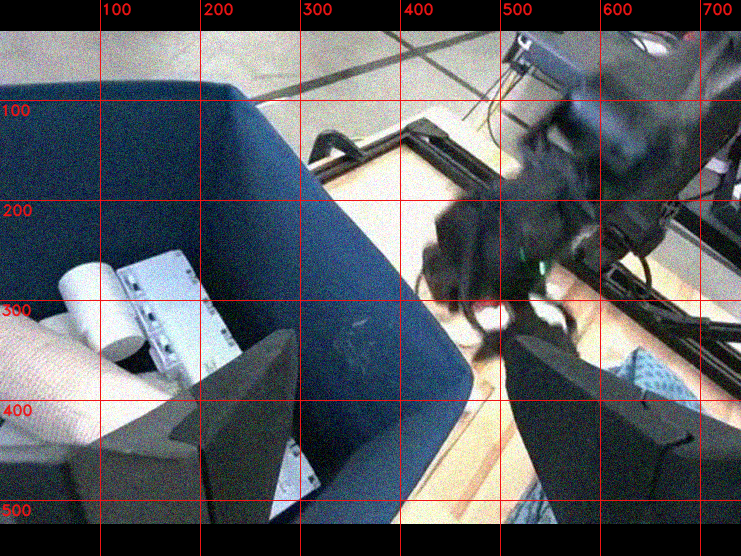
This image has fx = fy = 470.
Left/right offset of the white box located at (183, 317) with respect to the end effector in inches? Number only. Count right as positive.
-5.8

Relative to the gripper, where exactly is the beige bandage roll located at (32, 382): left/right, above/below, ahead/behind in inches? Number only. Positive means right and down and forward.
(-8.7, +4.5, +6.2)

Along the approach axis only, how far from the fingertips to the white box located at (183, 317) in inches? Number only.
9.0

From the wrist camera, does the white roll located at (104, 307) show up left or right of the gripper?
left

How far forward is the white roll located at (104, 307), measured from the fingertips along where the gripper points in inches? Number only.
8.7

